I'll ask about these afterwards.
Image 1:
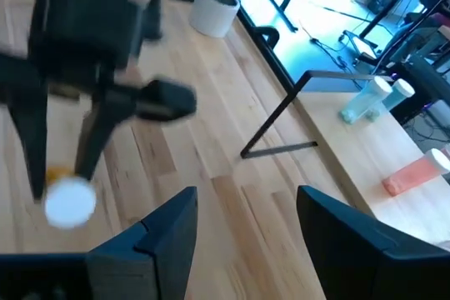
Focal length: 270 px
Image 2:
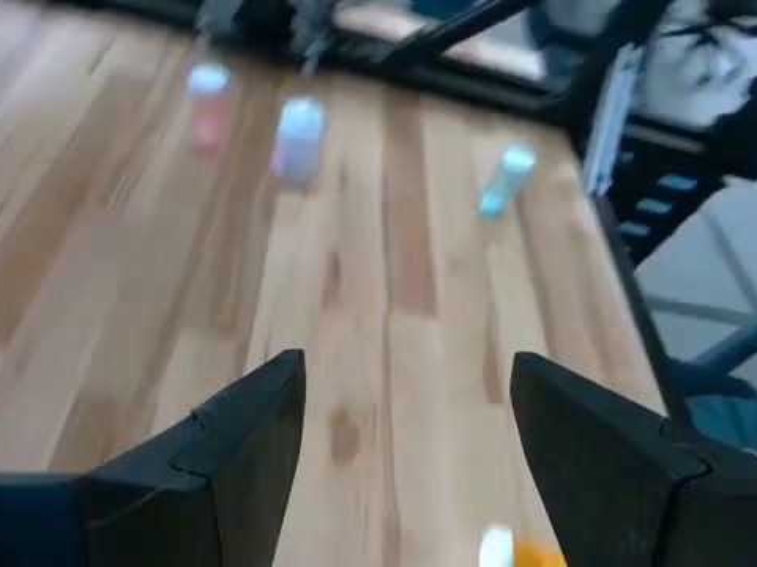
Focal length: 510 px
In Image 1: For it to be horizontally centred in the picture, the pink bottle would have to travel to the left.
